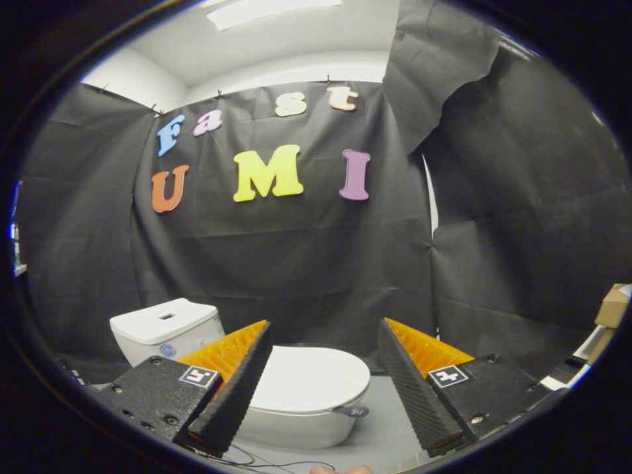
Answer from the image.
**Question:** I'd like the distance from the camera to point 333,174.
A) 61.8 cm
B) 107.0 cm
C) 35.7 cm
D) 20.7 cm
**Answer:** B)

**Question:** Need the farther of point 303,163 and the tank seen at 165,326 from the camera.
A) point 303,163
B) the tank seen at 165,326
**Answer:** A)

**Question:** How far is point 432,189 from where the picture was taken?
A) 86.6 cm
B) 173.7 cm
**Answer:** A)

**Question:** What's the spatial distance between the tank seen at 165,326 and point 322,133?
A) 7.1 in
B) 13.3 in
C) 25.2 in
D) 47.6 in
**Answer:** D)

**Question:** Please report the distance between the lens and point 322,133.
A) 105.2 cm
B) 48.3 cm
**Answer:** A)

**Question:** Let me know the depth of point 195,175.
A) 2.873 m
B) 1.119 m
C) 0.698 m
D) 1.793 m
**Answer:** B)

